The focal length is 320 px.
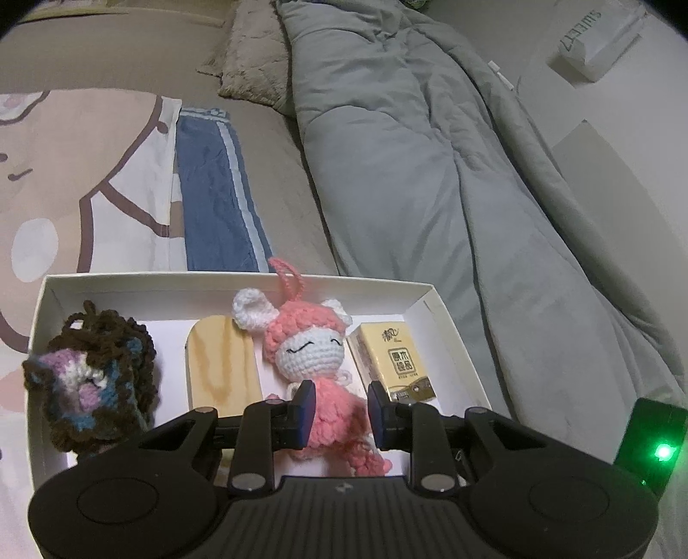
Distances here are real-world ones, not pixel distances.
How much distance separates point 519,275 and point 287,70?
51.0cm

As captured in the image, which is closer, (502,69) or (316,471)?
(316,471)

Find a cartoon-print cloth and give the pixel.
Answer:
[65, 172]

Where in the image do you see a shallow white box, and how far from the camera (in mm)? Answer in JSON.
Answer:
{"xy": [447, 318], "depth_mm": 289}

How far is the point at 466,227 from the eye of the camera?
12.72 inches

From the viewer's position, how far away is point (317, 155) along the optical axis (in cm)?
38.6

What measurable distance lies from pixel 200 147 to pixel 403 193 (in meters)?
0.233

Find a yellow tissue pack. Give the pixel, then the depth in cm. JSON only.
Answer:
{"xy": [398, 361], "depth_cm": 25.4}

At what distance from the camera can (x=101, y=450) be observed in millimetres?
115

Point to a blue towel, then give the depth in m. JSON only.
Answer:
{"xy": [215, 202], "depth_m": 0.273}

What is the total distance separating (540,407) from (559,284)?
137 mm

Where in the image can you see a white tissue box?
(598,43)

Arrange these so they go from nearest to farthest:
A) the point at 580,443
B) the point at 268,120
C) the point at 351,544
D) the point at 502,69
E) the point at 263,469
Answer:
the point at 351,544 < the point at 263,469 < the point at 580,443 < the point at 268,120 < the point at 502,69

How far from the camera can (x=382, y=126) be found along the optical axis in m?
0.372

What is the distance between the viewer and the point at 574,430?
0.219 m

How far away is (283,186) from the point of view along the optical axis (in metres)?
0.376

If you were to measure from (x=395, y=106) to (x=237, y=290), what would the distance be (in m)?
0.380

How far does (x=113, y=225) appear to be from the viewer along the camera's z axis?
0.649ft

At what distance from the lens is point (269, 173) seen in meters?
0.375

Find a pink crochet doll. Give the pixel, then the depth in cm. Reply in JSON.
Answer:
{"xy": [310, 344], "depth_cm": 19.5}

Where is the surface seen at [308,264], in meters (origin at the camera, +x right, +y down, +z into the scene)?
(-0.036, -0.052, 0.330)

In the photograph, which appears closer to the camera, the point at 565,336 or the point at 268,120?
the point at 565,336

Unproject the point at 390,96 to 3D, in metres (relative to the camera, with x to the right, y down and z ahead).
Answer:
(0.070, -0.325, 0.397)
